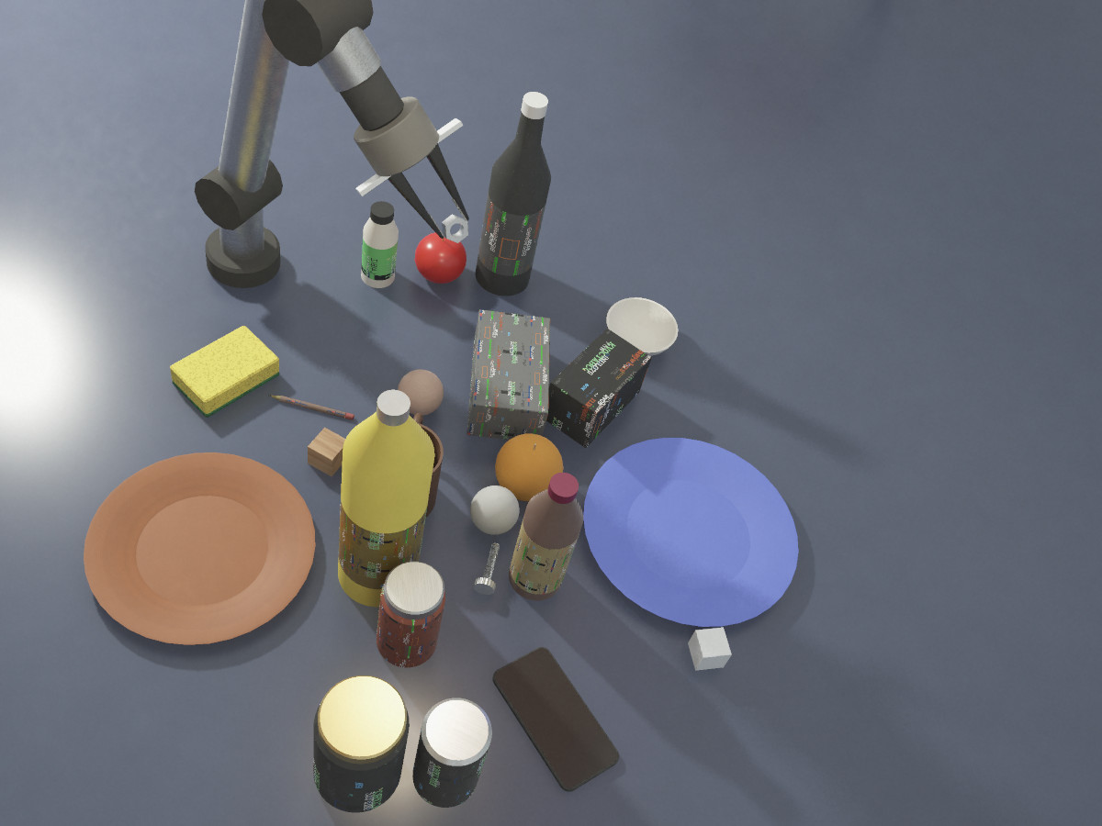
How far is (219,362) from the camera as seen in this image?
1386 millimetres

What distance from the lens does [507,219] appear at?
1.466m

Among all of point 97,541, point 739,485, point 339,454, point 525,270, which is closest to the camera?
point 97,541

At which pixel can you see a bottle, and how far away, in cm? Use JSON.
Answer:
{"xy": [379, 246], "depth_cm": 148.4}

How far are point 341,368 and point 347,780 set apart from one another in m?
0.569

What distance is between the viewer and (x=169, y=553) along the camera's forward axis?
4.108ft

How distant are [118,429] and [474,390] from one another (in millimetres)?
419

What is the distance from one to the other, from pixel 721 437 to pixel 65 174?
0.963 m

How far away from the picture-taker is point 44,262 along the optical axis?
1.477 m

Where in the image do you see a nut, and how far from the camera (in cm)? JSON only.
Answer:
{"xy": [449, 223], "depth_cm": 124.8}

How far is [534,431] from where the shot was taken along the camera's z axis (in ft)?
4.635

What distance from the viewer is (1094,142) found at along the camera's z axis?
204.2 cm

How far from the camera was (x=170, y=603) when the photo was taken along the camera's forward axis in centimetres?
121.6

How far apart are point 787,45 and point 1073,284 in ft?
2.180

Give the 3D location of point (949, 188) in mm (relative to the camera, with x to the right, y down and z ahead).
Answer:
(656, -370, 1890)

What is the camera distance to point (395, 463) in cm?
106.7

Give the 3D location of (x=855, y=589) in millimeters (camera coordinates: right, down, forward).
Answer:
(366, 212, 1378)

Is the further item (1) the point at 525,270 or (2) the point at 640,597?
(1) the point at 525,270

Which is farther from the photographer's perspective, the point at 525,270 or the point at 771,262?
the point at 771,262
